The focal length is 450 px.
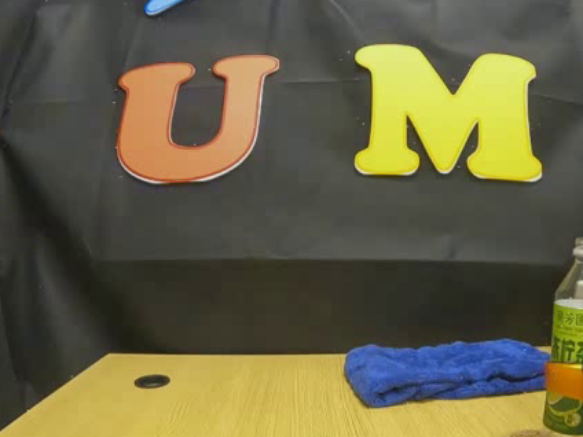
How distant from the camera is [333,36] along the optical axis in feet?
2.516

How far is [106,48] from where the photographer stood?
80.4 centimetres

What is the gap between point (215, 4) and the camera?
812mm

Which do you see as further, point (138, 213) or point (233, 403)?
point (138, 213)

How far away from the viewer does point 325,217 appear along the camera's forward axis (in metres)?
0.705

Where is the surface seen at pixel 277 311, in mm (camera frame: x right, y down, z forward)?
(-25, 168, 691)

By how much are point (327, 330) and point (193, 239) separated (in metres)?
0.279

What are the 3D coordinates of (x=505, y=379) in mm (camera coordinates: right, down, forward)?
(271, 223, 471)

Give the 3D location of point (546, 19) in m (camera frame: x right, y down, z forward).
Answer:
(0.509, -0.540, 0.755)

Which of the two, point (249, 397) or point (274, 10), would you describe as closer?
point (249, 397)

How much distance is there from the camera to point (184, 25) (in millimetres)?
806

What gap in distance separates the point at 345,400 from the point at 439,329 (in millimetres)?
268

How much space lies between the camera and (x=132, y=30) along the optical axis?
812 mm

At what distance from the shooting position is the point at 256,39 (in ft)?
2.572

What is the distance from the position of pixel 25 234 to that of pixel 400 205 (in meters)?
0.691

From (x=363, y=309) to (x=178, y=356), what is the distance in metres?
0.322

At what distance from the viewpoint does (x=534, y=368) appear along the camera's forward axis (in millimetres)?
479

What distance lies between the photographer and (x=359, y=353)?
570mm

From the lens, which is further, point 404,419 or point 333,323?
point 333,323

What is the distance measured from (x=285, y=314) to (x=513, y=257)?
396 mm

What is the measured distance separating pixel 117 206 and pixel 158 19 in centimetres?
46.2
